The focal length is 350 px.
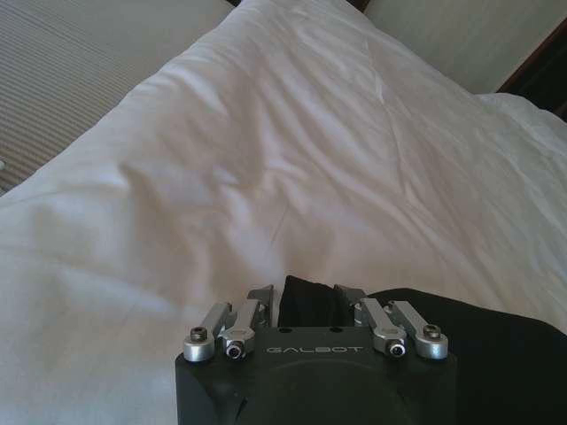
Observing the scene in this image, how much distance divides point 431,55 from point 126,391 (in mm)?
3671

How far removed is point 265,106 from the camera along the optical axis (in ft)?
1.307

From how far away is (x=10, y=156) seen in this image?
0.394 metres

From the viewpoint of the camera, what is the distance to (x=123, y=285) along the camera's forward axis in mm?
170

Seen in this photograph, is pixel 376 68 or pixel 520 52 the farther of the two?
pixel 520 52

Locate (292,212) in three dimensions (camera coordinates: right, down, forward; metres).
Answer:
(0.006, -0.004, 0.278)

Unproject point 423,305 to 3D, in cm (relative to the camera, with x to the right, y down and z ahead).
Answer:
(9.2, 5.9, 23.4)

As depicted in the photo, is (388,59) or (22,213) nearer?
(22,213)

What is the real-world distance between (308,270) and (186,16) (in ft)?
3.226

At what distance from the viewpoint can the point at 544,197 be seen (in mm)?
713

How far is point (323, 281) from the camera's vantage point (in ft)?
0.789

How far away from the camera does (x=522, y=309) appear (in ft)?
1.147

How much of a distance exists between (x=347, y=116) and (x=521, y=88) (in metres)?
3.526

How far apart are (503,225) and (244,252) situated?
1.467ft

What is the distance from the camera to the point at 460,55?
10.370ft

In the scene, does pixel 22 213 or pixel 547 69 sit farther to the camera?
pixel 547 69

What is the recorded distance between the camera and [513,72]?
3201mm
